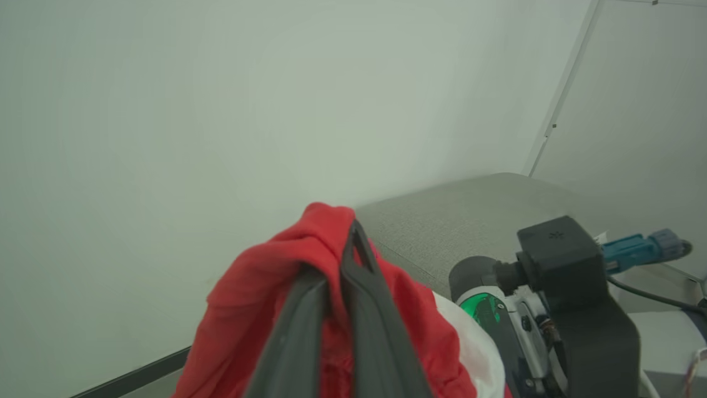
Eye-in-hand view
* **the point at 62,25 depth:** 12.4 in
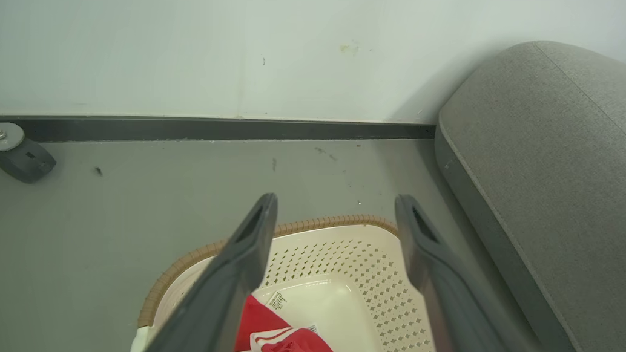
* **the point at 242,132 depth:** 21.4 in
